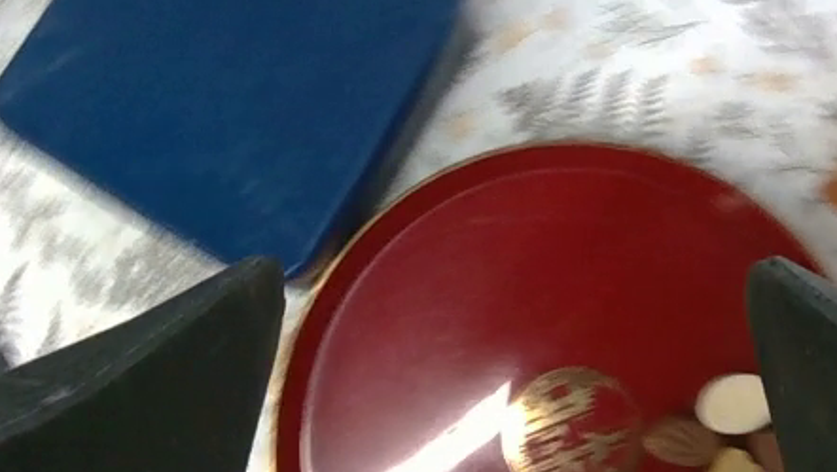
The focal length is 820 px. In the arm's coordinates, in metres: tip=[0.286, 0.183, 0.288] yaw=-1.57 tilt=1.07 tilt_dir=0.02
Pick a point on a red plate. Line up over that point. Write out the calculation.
Red plate: at (525, 319)
Where the gripper would land: (546, 311)
Gap right in the image ≈ -0.011 m
Gap up in the image ≈ -0.004 m
Image right, in the arm's axes = (cos(yaw), sin(yaw)) = (cos(-1.57), sin(-1.57)) = (0.001, -1.000)
Image up, in the arm's axes = (-sin(yaw), cos(yaw)) = (1.000, 0.001)
Move = gap right × image right + gap up × image up = -0.011 × (0.001, -1.000) + (-0.004) × (1.000, 0.001) = (-0.004, 0.011) m
Target = tip + move = (0.286, 0.183) + (-0.004, 0.011) = (0.282, 0.194) m
Length of the move = √((-0.004)² + 0.011²) = 0.012 m
Lined up to begin with (within 0.02 m)? 0.012 < 0.02, so yes
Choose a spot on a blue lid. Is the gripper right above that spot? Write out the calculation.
Blue lid: at (218, 78)
Where the gripper would land: (546, 311)
Gap right in the image ≈ -0.156 m
Gap up in the image ≈ 0.112 m
Image right, in the arm's axes = (cos(yaw), sin(yaw)) = (cos(-1.57), sin(-1.57)) = (0.001, -1.000)
Image up, in the arm's axes = (-sin(yaw), cos(yaw)) = (1.000, 0.001)
Move = gap right × image right + gap up × image up = -0.156 × (0.001, -1.000) + 0.112 × (1.000, 0.001) = (0.112, 0.156) m
Target = tip + move = (0.286, 0.183) + (0.112, 0.156) = (0.398, 0.339) m
Length of the move = √(0.112² + 0.156²) = 0.192 m
Lined up (within 0.02 m)? 0.192 ≥ 0.02, so no
